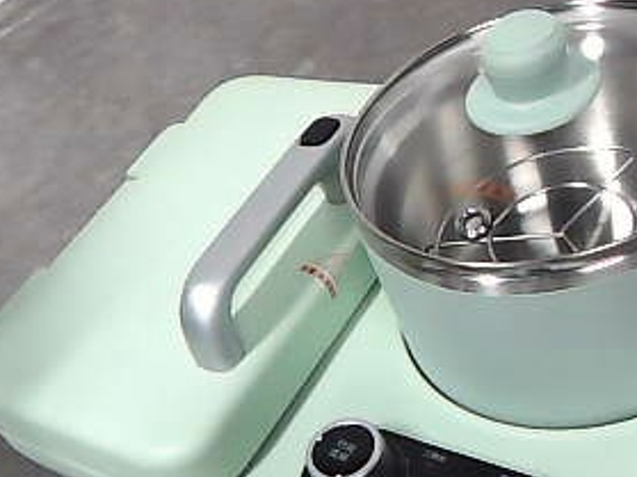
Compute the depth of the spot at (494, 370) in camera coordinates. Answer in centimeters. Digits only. 39.4
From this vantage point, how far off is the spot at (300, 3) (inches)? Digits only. 33.1
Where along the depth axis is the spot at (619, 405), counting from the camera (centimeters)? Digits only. 39.3
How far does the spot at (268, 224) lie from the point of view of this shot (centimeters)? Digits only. 44.6
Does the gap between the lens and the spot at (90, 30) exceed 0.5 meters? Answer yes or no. Yes
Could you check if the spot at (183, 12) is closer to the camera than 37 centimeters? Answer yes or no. No
